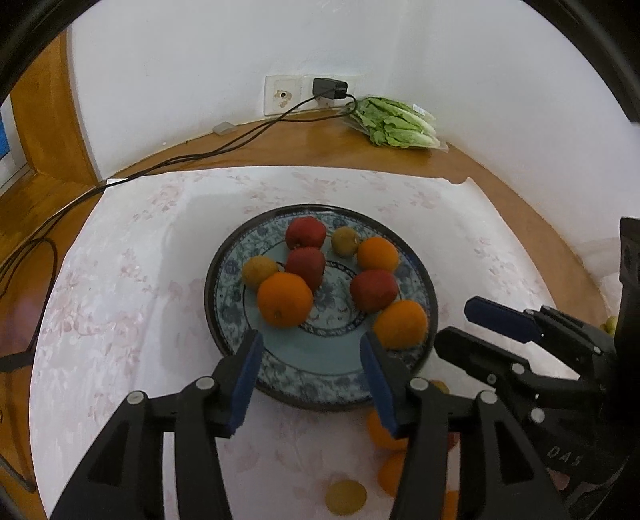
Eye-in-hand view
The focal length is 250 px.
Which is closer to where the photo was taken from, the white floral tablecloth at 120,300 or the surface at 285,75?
the white floral tablecloth at 120,300
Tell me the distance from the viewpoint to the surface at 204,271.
190 mm
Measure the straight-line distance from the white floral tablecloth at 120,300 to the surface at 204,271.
81 mm
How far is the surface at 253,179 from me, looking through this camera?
281 mm
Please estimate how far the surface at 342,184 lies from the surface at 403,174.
127 mm
